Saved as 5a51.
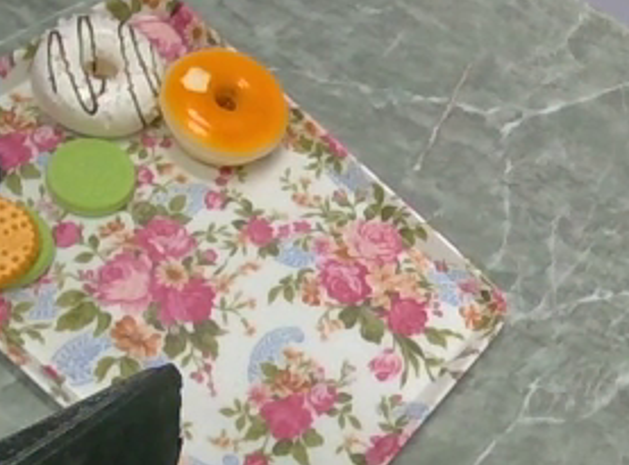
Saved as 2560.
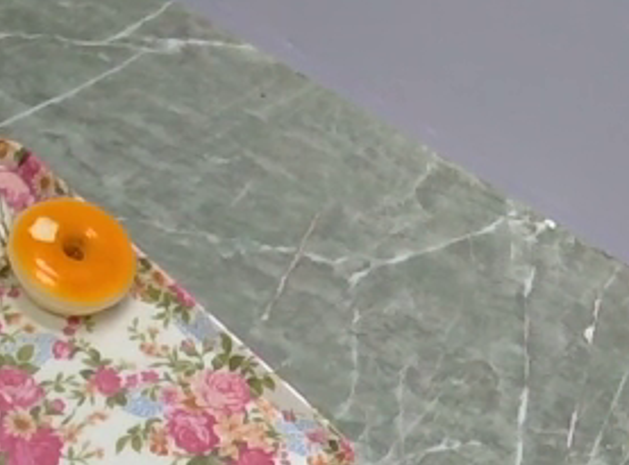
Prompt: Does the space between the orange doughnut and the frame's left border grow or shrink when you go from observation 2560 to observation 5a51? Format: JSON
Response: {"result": "grow"}

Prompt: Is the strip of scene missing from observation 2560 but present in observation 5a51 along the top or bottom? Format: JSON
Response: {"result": "bottom"}

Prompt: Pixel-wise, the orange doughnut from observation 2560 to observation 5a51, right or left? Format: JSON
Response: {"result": "right"}

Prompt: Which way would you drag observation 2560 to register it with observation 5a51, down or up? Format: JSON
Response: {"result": "up"}

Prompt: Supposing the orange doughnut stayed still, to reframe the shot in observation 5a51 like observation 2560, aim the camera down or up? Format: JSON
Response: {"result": "up"}

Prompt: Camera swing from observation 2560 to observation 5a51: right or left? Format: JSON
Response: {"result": "left"}

